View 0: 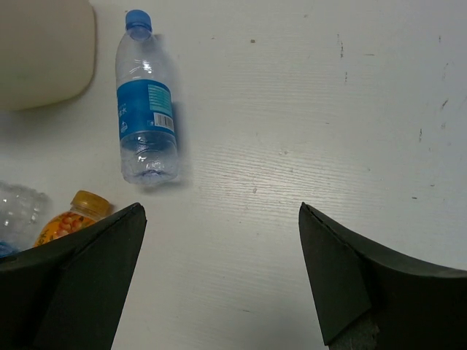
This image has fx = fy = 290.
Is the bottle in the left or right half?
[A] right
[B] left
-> B
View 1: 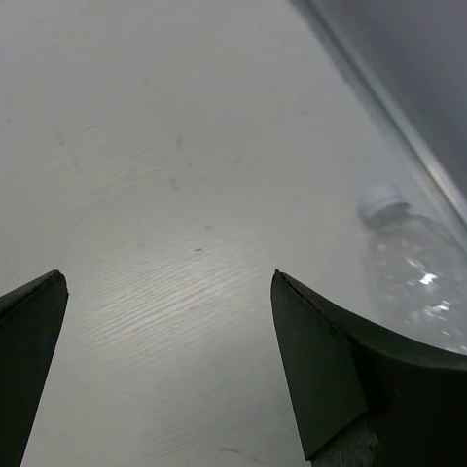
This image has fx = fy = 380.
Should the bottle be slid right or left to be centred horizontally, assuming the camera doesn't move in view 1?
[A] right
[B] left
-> B
